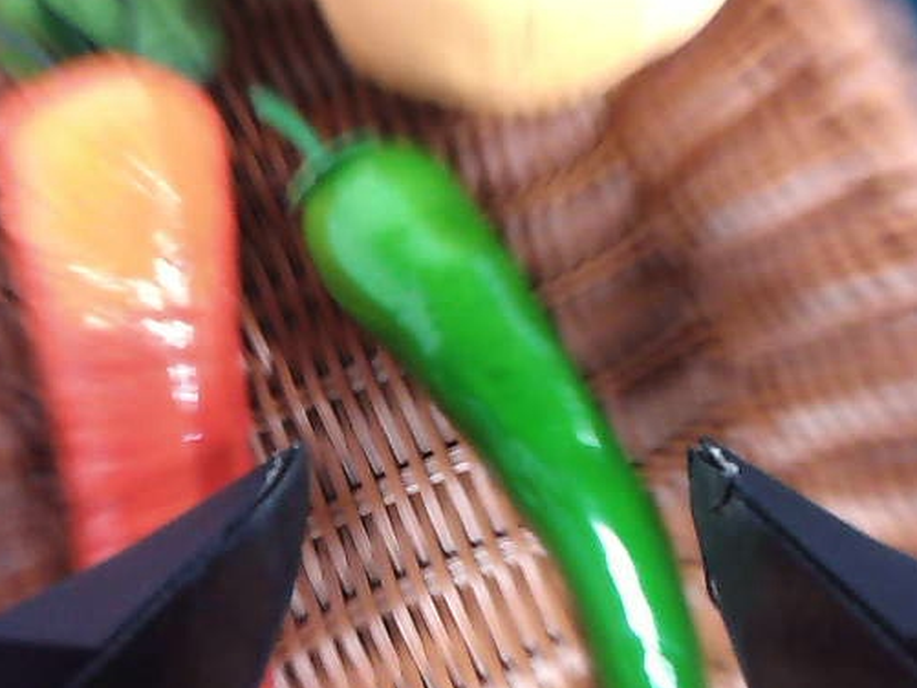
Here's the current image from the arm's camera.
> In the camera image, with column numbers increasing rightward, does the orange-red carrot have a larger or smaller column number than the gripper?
smaller
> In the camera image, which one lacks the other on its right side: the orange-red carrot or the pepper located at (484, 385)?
the pepper
